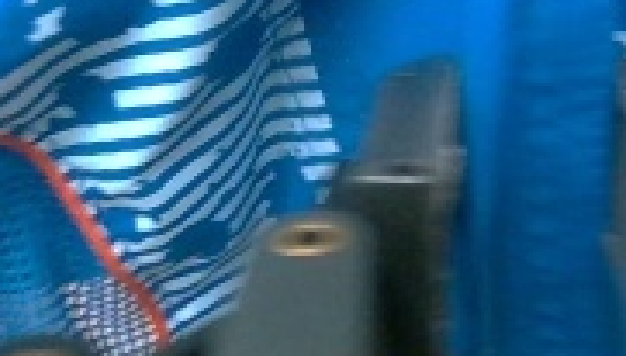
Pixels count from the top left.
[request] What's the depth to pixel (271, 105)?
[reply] 13.5 cm.
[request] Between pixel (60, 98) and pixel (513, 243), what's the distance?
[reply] 7.1 cm.
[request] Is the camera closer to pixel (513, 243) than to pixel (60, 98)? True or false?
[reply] True.
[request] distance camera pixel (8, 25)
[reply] 13.0 cm.
